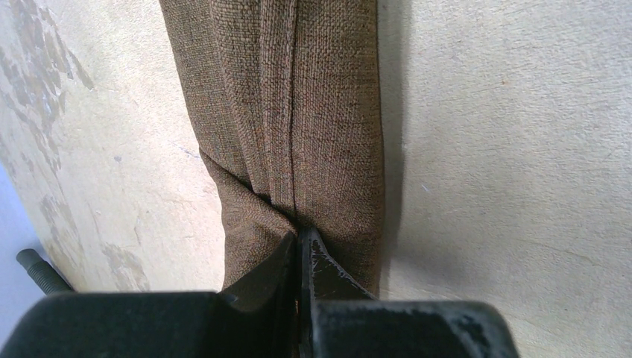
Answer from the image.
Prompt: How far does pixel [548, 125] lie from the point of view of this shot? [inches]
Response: 3.7 inches

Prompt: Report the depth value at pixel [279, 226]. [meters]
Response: 0.140 meters

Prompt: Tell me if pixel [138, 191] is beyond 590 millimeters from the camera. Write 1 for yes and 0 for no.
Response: 0

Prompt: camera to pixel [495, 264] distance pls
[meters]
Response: 0.116 meters

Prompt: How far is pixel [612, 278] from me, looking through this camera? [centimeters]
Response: 9.8 centimeters

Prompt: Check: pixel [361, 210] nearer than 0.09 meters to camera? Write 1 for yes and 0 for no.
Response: 0

